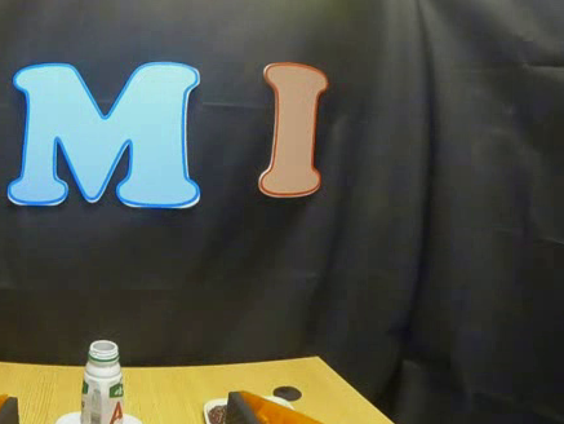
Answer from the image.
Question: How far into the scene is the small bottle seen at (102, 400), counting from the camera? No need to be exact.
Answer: 44 cm

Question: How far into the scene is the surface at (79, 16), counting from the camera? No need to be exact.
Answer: 64 cm

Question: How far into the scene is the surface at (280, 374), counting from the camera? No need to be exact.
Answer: 81 cm

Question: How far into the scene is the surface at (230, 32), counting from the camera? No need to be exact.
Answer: 75 cm

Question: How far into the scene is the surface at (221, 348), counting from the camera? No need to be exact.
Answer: 80 cm

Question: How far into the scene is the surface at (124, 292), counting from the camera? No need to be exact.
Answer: 71 cm

